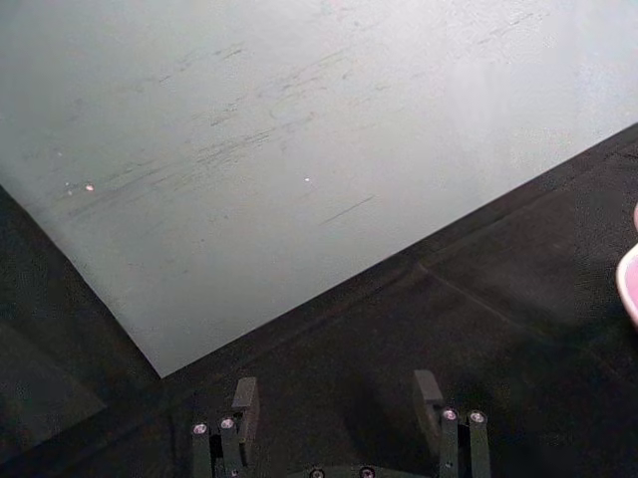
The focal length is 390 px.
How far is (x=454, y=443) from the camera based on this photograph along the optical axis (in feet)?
0.461

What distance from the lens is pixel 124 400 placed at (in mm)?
405

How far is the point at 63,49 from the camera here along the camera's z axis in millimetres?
543

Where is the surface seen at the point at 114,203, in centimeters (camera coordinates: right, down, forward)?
(-33.1, -4.7, 62.6)

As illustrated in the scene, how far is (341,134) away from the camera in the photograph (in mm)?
716

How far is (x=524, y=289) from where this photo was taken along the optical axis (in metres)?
0.345

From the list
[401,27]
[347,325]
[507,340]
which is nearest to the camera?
[507,340]

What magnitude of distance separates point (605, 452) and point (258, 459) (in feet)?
0.738

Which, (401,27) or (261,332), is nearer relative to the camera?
(261,332)

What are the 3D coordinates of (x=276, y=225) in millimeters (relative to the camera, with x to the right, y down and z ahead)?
(-81, -14, 728)

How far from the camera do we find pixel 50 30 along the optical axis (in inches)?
20.95

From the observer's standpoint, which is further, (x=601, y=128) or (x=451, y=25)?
(x=601, y=128)

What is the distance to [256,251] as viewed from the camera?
0.730m

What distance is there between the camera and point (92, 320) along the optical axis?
2.000 ft

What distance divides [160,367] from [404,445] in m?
0.600

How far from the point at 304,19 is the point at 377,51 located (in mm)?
141

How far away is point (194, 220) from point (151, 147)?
0.137 meters

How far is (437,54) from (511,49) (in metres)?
0.177

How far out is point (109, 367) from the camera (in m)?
0.626

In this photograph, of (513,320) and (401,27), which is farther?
(401,27)

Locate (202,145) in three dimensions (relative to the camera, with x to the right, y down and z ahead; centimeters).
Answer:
(-19.3, -14.3, 64.3)

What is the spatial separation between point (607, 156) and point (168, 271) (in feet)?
2.198

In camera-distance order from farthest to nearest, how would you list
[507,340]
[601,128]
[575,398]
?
1. [601,128]
2. [507,340]
3. [575,398]
